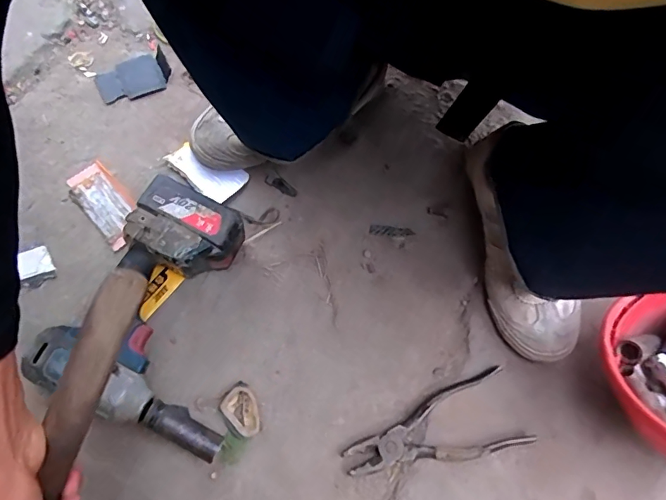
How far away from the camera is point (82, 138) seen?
549mm

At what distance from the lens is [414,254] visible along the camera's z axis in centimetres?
59.2

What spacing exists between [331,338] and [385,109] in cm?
32.0

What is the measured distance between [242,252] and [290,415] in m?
0.186

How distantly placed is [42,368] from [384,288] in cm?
37.1

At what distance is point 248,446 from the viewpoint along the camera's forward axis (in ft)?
1.581

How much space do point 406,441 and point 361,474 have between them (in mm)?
57

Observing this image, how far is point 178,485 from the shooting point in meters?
0.461

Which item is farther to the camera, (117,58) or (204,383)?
(117,58)

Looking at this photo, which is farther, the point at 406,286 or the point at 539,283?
the point at 406,286

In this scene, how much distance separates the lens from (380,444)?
49.8 centimetres

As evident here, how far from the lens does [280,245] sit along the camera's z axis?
0.552 metres

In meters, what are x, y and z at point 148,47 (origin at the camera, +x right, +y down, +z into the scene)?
(-0.258, -0.282, 0.611)

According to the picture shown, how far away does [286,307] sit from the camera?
1.736ft

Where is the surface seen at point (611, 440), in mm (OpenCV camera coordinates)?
(289, 200, 541)

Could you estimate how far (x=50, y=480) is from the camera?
0.313 meters

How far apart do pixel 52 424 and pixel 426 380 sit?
0.378 meters

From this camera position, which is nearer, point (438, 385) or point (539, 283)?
point (539, 283)

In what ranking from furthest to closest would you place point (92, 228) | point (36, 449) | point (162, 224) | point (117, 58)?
point (117, 58) → point (92, 228) → point (162, 224) → point (36, 449)

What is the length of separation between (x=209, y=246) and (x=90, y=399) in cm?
19.2

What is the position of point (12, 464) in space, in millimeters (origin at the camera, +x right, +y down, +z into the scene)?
(-197, 132, 271)

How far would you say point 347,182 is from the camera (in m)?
0.599

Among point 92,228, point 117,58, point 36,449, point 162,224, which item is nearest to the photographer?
point 36,449
